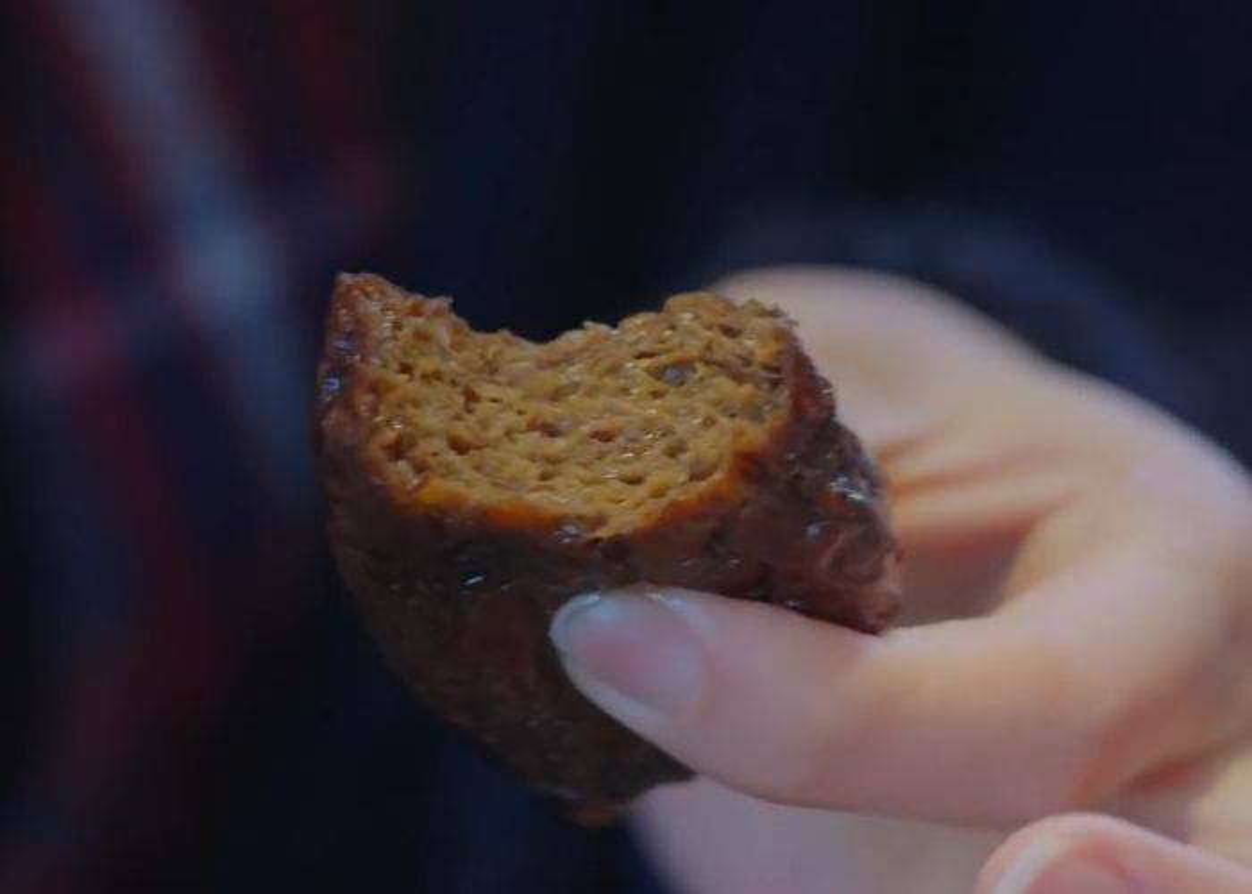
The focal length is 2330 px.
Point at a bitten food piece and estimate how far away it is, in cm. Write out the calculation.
Location: (580, 501)
Opposite edges: (328, 501), (875, 501)
Span in the image = 875 − 328 = 547 px
Real span ≈ 4.3 cm
Distance = focal length × real span ÷ span in the image = 2330 × 4.3 ÷ 547 = 18.3 cm
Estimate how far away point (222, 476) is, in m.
0.254
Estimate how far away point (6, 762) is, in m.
0.244
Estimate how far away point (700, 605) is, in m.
0.181
